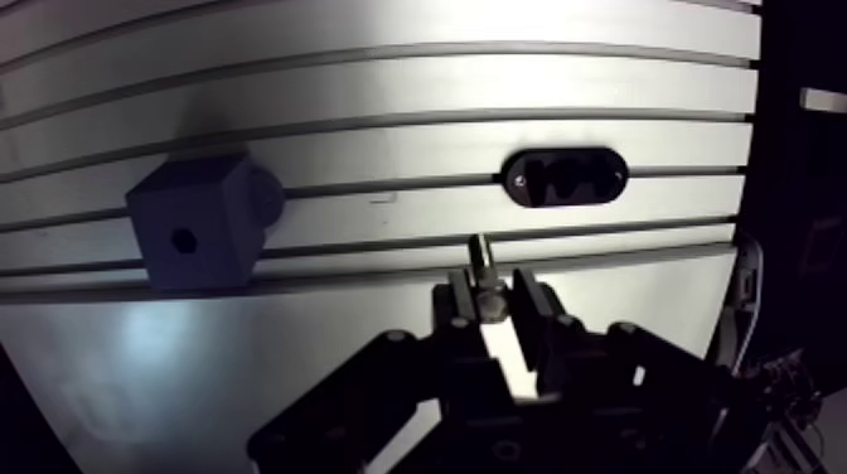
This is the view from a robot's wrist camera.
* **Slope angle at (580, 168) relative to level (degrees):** 60 deg
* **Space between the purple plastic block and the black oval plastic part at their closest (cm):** 16.4 cm
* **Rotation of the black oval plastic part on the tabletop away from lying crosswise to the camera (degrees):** 2 deg
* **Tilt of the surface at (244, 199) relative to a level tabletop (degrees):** 87 deg
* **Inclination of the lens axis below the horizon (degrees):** 65 deg
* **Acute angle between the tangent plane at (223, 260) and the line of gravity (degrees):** 89 deg
